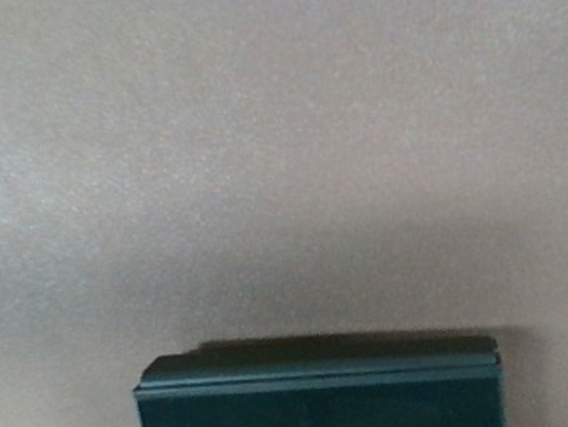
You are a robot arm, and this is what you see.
is the surface at (89,86) closer than 80 millimeters to the camera
(Y/N)
N
am i right that the surface at (98,255) is further from camera than the surface at (422,2)
(Y/N)
Y
I'm wondering how far the surface at (89,86) is from the surface at (82,190).
22 millimeters
